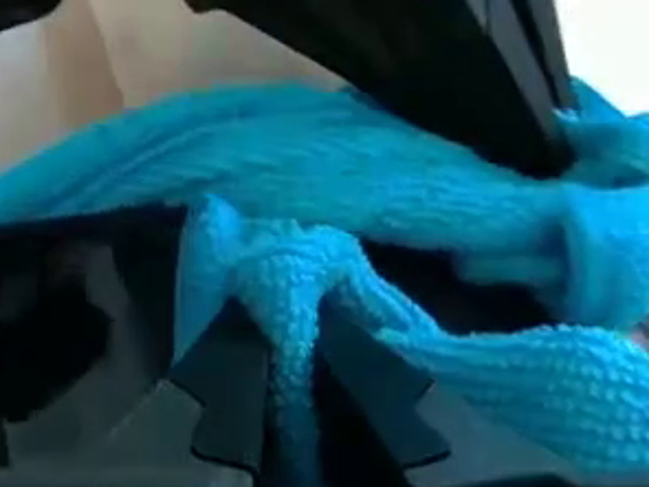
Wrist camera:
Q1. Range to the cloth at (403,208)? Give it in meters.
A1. 0.128 m

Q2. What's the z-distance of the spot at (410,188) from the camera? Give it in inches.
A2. 5.1 in

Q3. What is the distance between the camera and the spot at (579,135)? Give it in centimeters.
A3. 14.8 cm

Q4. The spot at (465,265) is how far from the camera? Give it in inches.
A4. 5.1 in

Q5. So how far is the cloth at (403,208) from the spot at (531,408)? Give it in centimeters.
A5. 4.4 cm

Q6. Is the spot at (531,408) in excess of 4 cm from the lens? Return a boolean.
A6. true

